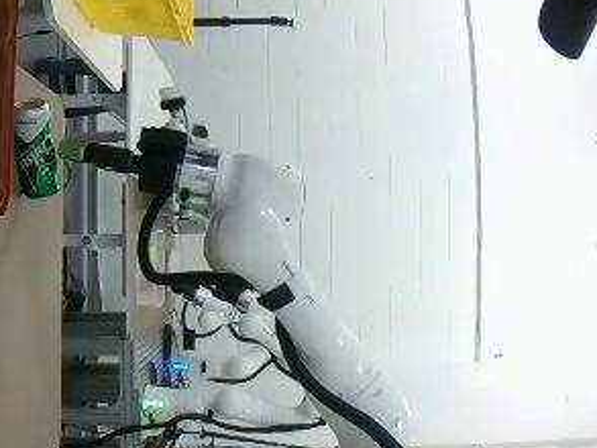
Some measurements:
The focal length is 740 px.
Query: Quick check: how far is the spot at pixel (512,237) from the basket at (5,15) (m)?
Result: 4.44 m
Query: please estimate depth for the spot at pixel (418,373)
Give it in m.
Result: 4.53 m
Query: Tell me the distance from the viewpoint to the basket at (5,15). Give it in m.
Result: 0.38 m
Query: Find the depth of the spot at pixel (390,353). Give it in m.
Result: 4.55 m
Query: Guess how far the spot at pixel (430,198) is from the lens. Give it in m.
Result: 4.59 m
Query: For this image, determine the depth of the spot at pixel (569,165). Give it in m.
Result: 4.55 m
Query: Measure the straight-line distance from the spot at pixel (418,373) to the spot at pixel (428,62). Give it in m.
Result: 1.95 m
